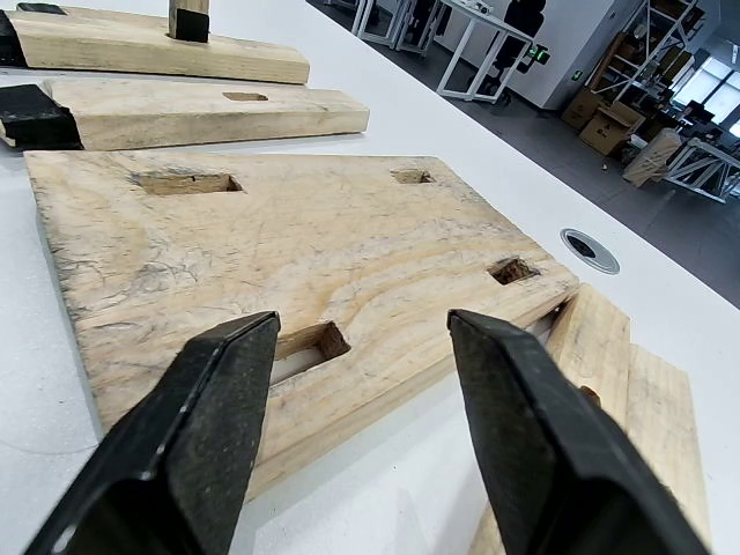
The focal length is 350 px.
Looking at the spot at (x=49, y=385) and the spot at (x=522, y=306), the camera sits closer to the spot at (x=49, y=385).
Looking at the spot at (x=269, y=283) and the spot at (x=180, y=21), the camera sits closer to the spot at (x=269, y=283).
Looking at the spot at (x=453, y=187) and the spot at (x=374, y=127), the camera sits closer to the spot at (x=453, y=187).
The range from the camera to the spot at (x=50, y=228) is eleven centimetres.
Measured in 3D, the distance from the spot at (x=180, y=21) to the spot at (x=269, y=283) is twenty-four centimetres.
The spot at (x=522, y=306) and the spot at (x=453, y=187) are eleven centimetres apart.
